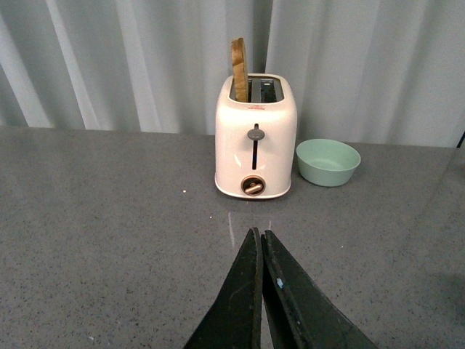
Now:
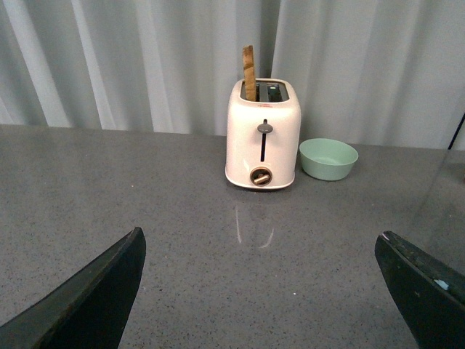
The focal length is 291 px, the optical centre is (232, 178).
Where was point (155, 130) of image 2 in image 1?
[142, 129]
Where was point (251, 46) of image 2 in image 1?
[241, 39]
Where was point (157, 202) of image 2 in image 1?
[139, 215]
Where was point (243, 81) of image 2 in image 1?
[233, 78]
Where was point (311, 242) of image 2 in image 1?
[308, 262]
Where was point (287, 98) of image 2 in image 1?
[282, 97]
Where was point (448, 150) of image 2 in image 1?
[457, 148]
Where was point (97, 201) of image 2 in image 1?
[74, 213]
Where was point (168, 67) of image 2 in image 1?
[152, 62]
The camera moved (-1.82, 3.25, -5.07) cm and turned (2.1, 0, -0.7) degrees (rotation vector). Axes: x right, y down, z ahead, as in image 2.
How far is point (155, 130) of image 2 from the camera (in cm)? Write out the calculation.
Match in image 1: (142, 129)
Lens distortion: small
With the camera's turn undone = (142, 129) rotated by (-2.1, 0, 0.7) degrees = (143, 139)
Disparity in x = 143 - 155 = -12 px
Pixels from centre = 143 - 232 = -89 px
Depth = (focal length × move right - pixels from centre × move ahead) / disparity = (291 × (-1.82) - (-89) × (-5.07)) / (-12) = (-529.62 - 451.23) / (-12) = -980.85 / (-12) = 81.7 cm
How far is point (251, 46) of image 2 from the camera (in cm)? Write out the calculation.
Match in image 1: (241, 39)
Lens distortion: small
With the camera's turn undone = (241, 39) rotated by (-2.1, 0, 0.7) degrees = (242, 52)
Disparity in x = 242 - 251 = -9 px, too small to triangulate
Depth by eye ≈ 51.3 cm
